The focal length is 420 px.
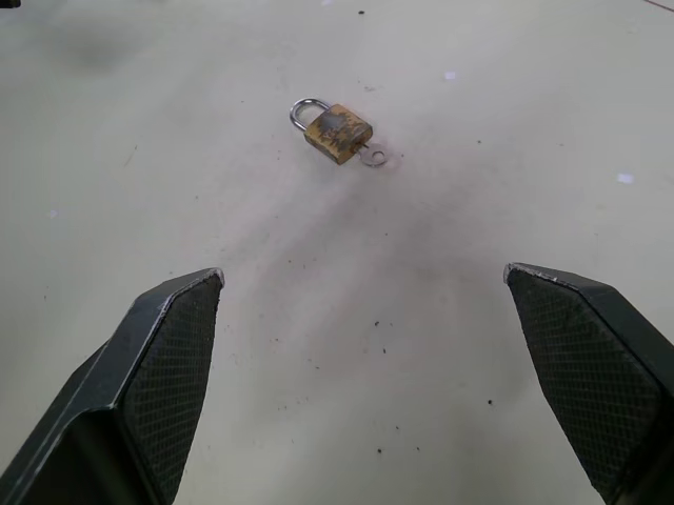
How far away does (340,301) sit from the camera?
0.496 feet

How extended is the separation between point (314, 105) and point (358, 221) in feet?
0.220

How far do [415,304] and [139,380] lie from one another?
0.332 feet

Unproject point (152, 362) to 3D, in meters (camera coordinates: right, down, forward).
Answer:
(-0.028, 0.017, 0.064)

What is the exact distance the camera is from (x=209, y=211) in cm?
18.1

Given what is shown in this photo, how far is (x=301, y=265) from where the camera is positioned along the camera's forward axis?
0.529 feet

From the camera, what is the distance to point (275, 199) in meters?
0.178

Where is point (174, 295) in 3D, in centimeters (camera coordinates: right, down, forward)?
(-2.8, 0.8, 7.5)

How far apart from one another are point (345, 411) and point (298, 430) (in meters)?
0.016

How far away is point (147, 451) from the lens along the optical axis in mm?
61

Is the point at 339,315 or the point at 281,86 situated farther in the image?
the point at 281,86

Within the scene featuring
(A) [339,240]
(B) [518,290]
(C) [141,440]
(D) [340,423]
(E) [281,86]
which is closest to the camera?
(C) [141,440]

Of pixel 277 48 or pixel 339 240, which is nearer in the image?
pixel 339 240

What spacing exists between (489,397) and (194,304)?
0.086m

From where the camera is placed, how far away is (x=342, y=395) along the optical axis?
0.442 feet

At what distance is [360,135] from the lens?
178 millimetres

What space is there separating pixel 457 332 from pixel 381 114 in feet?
0.339

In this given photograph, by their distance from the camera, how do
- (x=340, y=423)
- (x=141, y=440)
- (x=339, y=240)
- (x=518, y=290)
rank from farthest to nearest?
(x=339, y=240)
(x=340, y=423)
(x=518, y=290)
(x=141, y=440)

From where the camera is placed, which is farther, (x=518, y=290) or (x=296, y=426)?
(x=296, y=426)

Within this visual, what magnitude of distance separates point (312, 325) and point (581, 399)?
92 mm

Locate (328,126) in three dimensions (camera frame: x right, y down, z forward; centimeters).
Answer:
(-0.1, -5.5, 18.3)

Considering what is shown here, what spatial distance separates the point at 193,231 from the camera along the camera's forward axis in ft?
0.586

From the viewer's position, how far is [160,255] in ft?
0.578
